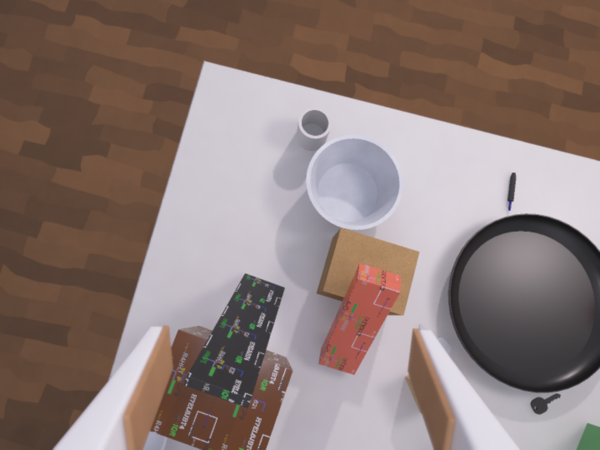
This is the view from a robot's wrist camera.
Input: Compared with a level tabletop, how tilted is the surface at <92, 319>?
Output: 0°.
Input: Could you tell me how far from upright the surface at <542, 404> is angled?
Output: 89°.
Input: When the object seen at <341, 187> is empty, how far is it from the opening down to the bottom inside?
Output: 0.056 meters.
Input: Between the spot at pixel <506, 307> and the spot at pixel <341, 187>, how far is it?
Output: 0.275 meters.
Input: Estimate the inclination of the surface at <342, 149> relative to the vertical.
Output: 16°.
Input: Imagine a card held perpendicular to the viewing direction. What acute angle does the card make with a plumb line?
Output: 79°.
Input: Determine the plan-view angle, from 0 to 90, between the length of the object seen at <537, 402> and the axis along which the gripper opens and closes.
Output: 25°.
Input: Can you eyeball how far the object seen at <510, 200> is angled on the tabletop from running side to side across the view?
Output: 79°.
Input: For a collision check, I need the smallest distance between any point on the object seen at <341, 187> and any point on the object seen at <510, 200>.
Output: 0.173 meters.
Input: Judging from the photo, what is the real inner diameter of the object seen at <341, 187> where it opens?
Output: 0.115 meters.
